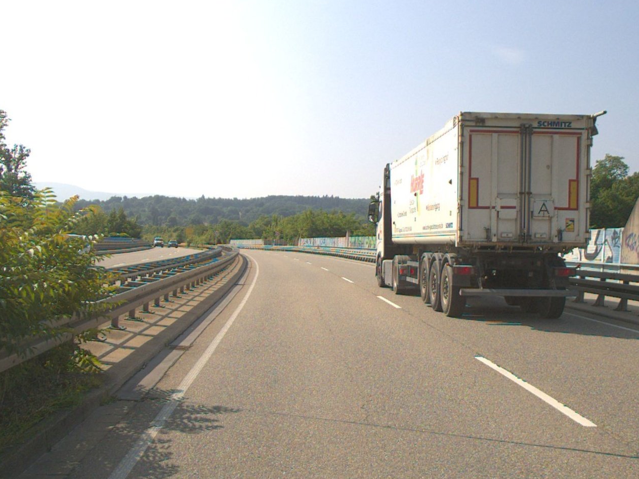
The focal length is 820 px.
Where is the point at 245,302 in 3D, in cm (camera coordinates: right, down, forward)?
(-176, 144, 1942)

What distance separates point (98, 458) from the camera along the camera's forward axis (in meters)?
5.76

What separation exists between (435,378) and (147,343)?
13.4 feet

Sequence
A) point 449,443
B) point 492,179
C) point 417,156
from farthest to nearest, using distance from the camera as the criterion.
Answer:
point 417,156
point 492,179
point 449,443

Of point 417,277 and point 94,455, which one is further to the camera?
point 417,277

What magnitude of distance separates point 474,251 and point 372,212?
11.0 meters

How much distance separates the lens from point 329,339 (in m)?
12.7

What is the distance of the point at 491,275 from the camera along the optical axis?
15.2 metres

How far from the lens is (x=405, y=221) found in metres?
22.6

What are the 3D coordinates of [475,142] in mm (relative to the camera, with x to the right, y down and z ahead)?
(2782, -1652, 14577)

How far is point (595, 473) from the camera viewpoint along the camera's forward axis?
5.53 meters

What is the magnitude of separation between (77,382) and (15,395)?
0.66 m

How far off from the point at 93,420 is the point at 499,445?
11.1ft

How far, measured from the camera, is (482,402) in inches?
307

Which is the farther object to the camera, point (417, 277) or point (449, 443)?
point (417, 277)

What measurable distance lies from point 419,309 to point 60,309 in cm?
1248

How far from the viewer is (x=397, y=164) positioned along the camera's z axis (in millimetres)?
24148

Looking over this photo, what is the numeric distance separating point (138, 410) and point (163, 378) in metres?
1.75

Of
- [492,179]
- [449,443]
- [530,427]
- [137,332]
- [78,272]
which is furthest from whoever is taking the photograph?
[492,179]

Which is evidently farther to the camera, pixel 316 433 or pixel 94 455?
pixel 316 433

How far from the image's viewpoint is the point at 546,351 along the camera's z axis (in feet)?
37.7

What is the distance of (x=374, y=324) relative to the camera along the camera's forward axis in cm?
1492

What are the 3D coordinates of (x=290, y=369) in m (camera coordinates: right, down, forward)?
(-0.35, 1.47, 9.63)
